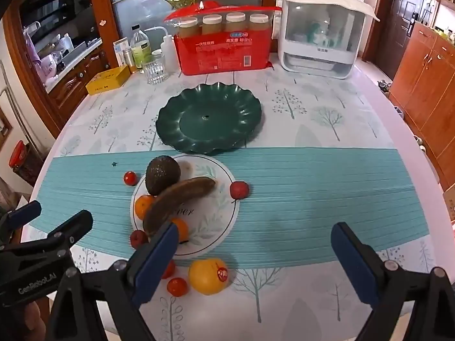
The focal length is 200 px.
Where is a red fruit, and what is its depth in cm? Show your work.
Location: (238, 189)
Edge pixels: (229, 190), (249, 190)
Size in the image = 249 - 229 = 20 px
Real size ≈ 3.1 cm
Depth = focal length * real size / size in the image = 200 * 3.1 / 20 = 31.0 cm
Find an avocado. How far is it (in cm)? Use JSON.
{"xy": [163, 170], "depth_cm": 29.8}
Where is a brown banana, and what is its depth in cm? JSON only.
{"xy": [185, 191], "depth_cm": 29.0}
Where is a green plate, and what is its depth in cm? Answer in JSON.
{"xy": [208, 118], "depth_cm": 43.3}
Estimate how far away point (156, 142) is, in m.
0.397
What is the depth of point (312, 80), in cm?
56.3
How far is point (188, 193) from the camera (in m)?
0.294
